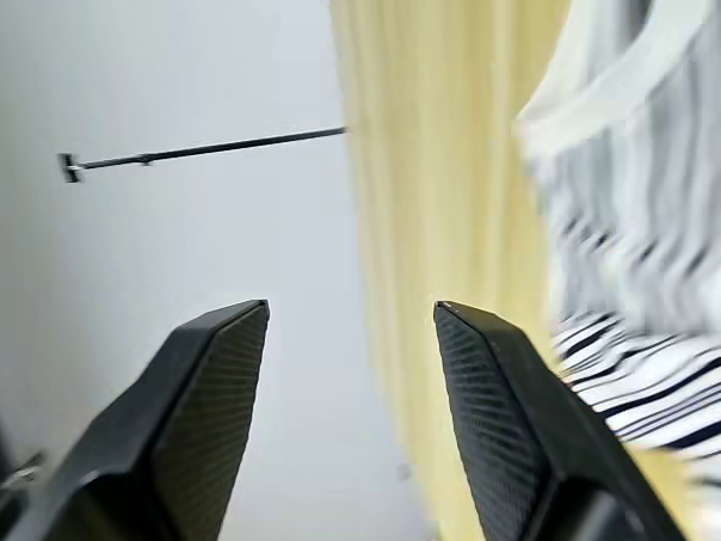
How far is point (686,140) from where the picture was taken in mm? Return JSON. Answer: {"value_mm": 132}
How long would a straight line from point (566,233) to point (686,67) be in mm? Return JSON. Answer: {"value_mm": 89}
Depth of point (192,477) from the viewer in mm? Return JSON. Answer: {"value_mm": 59}
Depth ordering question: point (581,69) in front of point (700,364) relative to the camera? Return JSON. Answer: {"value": false}
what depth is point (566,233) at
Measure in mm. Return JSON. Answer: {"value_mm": 201}
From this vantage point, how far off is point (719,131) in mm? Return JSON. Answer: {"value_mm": 120}
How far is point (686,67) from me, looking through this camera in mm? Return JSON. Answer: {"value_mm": 127}
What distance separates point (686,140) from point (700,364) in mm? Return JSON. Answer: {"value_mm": 84}
